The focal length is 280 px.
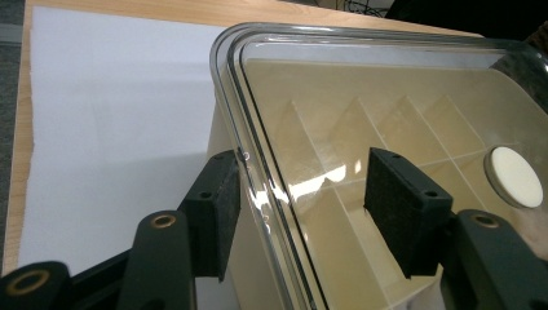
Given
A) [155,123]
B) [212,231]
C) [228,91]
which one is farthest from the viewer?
[155,123]

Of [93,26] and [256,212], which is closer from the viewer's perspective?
[256,212]

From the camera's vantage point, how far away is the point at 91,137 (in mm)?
173

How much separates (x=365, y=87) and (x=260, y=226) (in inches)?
6.12

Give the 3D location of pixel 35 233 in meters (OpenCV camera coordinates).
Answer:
(-0.119, 0.039, 0.139)

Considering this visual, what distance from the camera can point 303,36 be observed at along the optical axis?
14.6cm

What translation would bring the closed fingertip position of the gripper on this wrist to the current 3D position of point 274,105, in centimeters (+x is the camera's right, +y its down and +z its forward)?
(-0.9, -3.9, 6.1)

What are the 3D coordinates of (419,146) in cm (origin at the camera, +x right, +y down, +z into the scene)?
(11.7, -0.7, 22.5)

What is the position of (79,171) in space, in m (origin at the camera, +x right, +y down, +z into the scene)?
(-0.112, 0.009, 0.161)

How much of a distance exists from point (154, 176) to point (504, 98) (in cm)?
30.7

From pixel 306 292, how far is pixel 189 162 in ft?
0.443

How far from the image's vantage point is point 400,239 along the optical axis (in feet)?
0.261

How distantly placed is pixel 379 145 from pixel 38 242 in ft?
0.680

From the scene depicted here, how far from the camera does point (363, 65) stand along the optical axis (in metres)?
0.183

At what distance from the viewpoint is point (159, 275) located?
4.9 centimetres

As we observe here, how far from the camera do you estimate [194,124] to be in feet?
0.669

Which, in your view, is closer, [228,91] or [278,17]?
[228,91]

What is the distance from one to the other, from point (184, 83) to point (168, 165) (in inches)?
2.99

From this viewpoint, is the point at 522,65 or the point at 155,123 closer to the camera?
the point at 155,123

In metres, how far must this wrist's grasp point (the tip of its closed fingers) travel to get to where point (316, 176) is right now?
0.051

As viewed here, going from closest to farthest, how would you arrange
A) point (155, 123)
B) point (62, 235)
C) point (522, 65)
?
point (62, 235)
point (155, 123)
point (522, 65)

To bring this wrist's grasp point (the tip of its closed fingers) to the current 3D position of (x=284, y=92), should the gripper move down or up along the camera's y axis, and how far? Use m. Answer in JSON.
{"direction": "up", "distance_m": 0.046}

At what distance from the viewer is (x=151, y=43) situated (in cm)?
23.3

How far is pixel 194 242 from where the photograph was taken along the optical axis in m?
0.072

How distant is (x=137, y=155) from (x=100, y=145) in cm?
2.3

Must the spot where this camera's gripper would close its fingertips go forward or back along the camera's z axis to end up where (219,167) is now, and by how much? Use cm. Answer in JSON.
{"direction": "back", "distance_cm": 2.9}

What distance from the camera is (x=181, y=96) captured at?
0.214m
